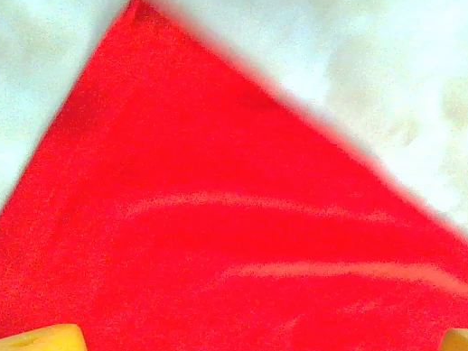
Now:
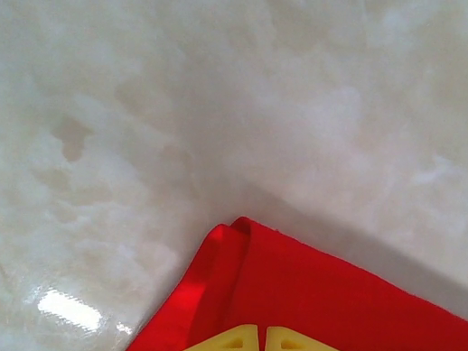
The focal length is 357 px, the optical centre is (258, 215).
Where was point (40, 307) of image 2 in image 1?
out of view
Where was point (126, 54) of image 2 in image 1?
out of view
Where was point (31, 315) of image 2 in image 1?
out of view
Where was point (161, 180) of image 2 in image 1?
out of view
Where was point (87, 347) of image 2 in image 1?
out of view
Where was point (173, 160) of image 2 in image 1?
out of view
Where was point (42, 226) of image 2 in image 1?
out of view
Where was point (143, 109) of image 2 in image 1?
out of view
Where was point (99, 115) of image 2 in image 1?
out of view
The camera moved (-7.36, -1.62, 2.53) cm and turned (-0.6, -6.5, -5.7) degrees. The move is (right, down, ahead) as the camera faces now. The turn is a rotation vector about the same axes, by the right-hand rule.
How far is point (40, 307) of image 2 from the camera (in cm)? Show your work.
Same point in image 1: out of view, so can't triangulate
Depth by eye ≈ 12.9 cm
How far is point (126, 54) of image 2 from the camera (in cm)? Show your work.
Same point in image 1: out of view, so can't triangulate
Depth by eye ≈ 11.5 cm
